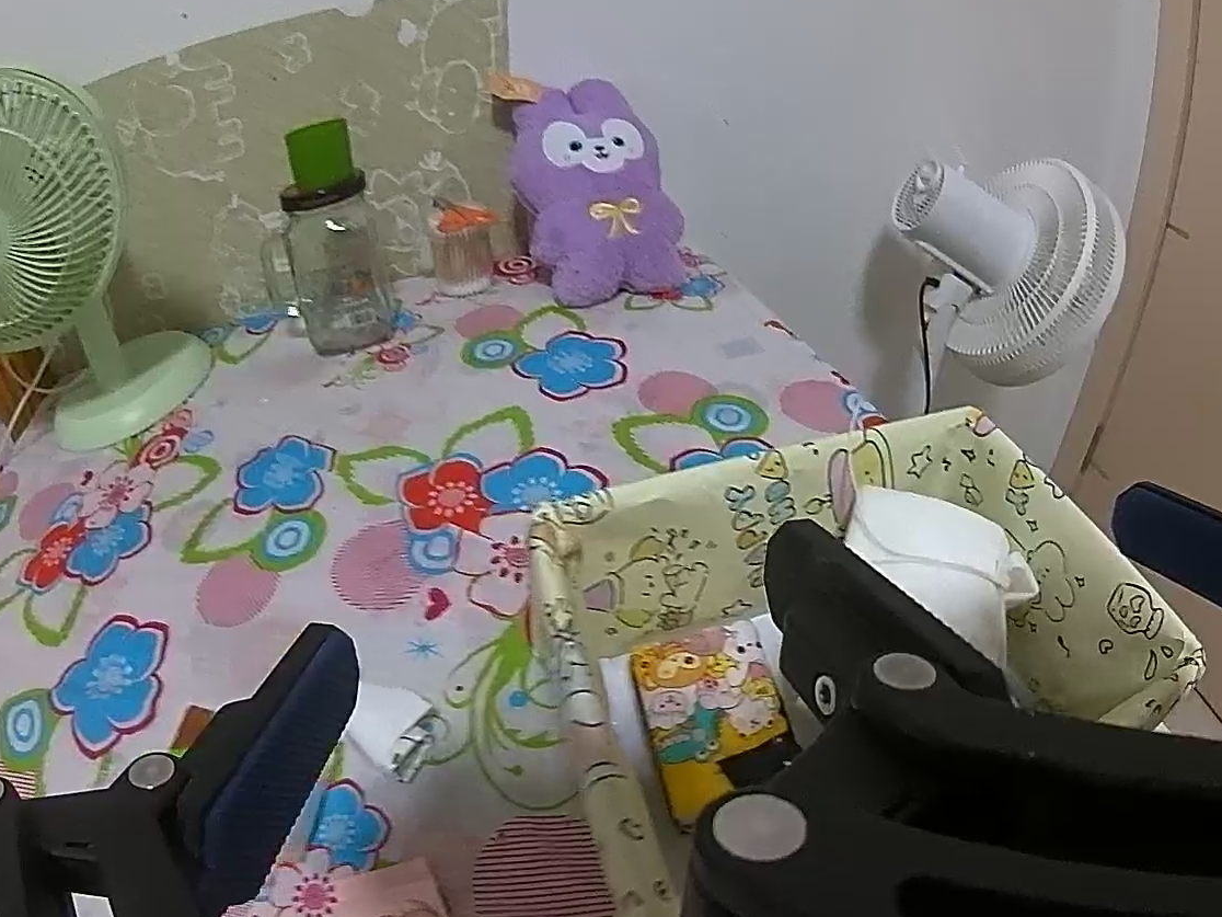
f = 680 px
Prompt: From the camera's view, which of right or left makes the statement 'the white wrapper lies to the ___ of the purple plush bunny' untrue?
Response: right

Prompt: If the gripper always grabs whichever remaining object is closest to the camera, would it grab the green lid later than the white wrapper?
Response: yes

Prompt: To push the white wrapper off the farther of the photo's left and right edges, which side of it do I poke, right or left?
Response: left

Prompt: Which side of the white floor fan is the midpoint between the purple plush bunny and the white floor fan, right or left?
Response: left

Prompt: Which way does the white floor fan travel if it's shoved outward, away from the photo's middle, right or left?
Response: right

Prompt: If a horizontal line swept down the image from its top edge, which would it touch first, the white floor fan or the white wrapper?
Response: the white floor fan

